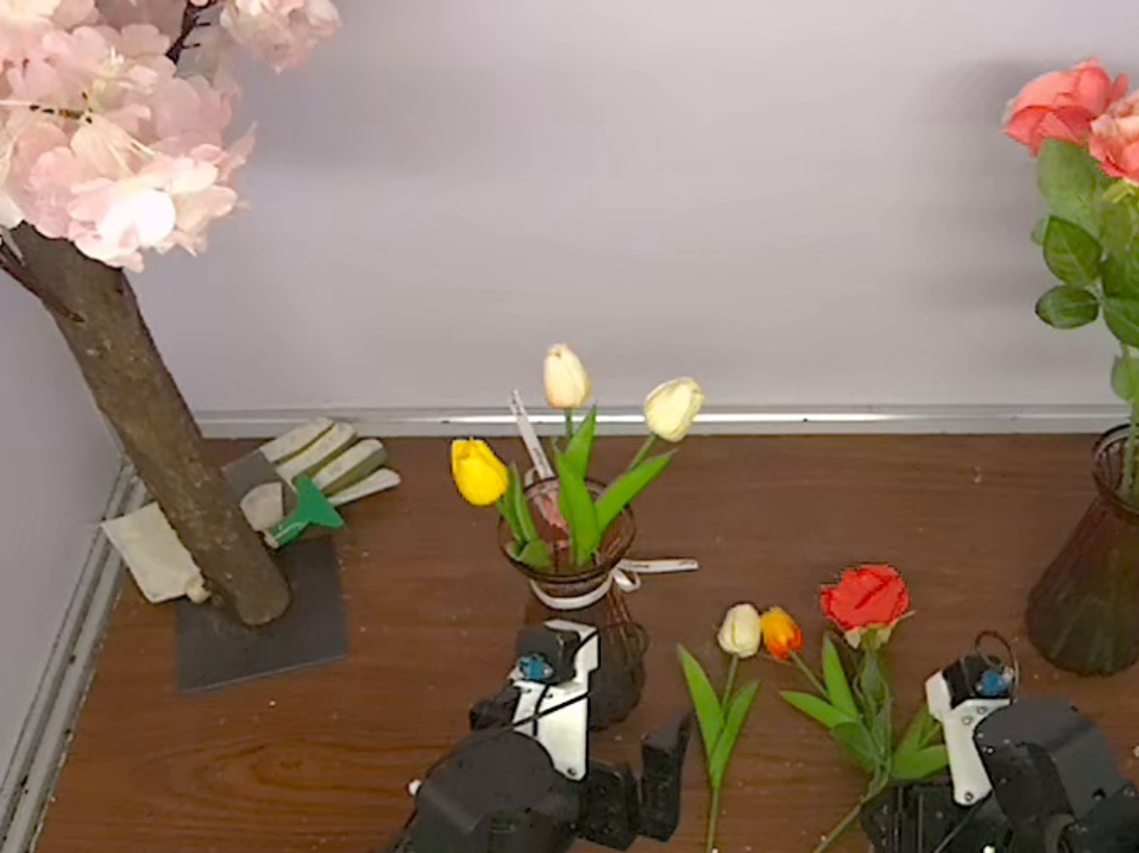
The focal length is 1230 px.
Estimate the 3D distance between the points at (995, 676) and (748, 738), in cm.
29.0
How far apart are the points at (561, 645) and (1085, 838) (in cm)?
30.5
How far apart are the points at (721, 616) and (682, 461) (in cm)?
24.1
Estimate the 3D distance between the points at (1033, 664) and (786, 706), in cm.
22.2
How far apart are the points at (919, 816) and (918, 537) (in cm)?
43.4
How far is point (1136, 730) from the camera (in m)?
1.02
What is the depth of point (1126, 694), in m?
1.03
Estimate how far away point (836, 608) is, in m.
1.03
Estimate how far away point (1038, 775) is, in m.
0.66
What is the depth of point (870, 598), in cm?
102.0
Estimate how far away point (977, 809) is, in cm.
75.8
